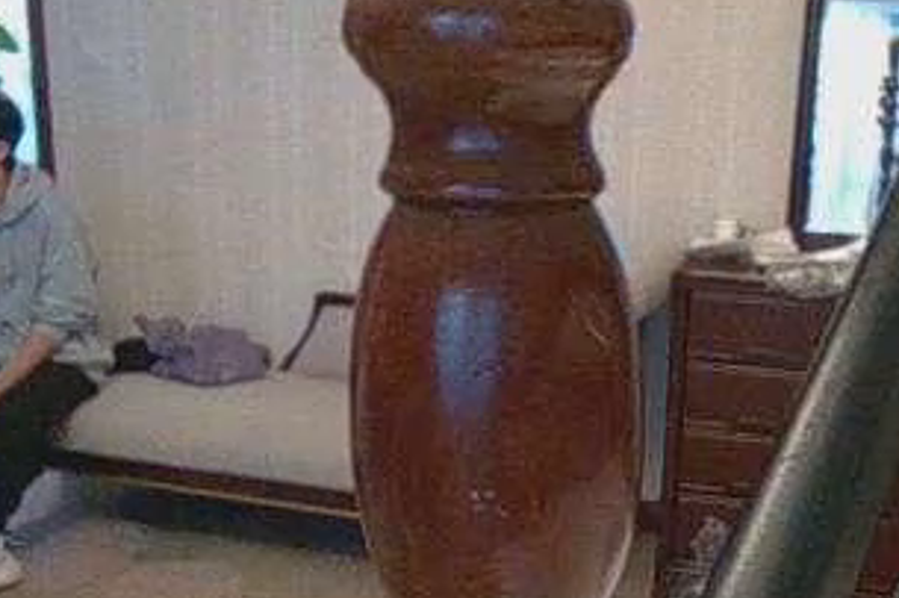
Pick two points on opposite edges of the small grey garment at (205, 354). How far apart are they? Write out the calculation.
Actual span ≈ 34.5 cm
Opposite edges: (150, 345), (269, 365)
Span in pixels = √((269 - 150)² + (365 - 345)²) = 121 px
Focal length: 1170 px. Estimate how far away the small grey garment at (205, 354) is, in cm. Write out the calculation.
Distance from the camera = focal length · actual span / span in pixels = 1170 · 34.5 / 121 = 333.6 cm
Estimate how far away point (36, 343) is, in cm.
300.4
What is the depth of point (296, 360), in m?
3.613
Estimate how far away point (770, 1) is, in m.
3.094
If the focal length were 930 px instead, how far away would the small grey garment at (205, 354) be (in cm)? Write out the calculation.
Distance from the camera = focal length · actual span / span in pixels = 930 · 34.5 / 121 = 265.2 cm
